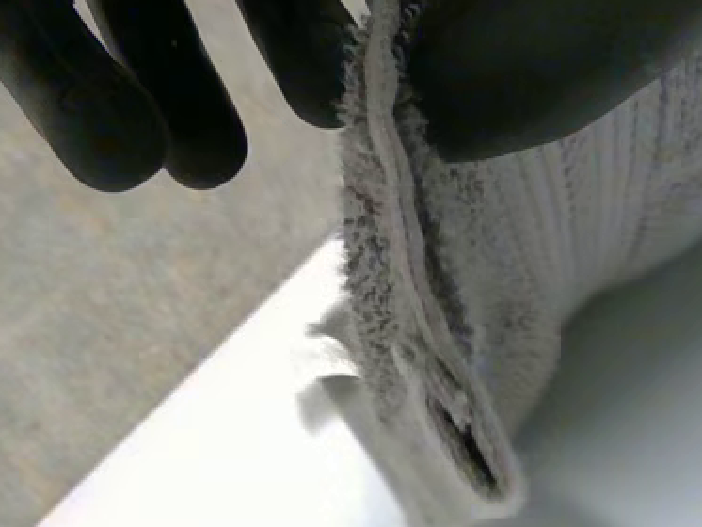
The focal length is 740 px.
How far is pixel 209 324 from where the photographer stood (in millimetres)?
604

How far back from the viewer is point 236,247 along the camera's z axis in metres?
0.602

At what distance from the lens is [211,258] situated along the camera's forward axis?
0.597 m

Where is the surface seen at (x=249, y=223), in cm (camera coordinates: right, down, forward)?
(-8.4, -3.4, 60.3)

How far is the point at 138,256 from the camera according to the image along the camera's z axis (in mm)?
576

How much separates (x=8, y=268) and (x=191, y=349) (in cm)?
15.3

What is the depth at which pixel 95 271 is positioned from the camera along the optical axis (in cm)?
56.6

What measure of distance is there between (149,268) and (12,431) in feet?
0.523

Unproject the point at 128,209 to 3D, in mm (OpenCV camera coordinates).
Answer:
(-173, -42, 568)

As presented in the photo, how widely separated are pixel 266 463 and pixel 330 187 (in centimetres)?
27.2

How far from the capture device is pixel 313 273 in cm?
59.0

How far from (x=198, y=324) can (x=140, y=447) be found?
0.338 ft

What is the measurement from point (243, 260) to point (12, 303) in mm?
179

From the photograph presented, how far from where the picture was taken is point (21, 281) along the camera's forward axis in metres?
0.548

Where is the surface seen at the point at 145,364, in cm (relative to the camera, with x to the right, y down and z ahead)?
(-16.3, 7.9, 59.1)

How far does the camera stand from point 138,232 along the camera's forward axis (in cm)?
57.3

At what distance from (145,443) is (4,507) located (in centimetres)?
12.4

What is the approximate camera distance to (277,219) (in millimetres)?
611
